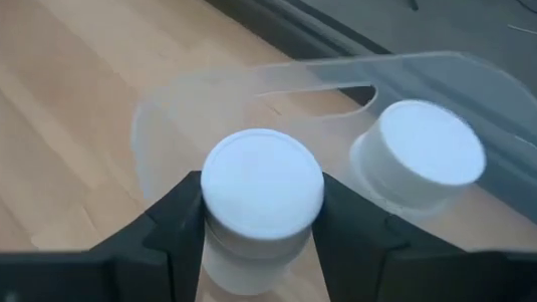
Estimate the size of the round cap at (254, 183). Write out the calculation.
Real size ~ 3.4 cm
Opposite edges: (201, 180), (323, 188)
Apparent size = sqrt((323 - 201)**2 + (188 - 180)**2) = 122 px
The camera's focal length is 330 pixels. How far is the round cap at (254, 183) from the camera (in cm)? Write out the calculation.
Distance = focal length * real size / apparent size = 330 * 3.4 / 122 = 9.2 cm
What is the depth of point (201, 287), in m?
0.147
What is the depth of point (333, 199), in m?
0.083
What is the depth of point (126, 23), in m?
0.240
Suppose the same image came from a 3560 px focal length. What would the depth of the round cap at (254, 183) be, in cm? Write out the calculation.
Distance = focal length * real size / apparent size = 3560 * 3.4 / 122 = 99.2 cm
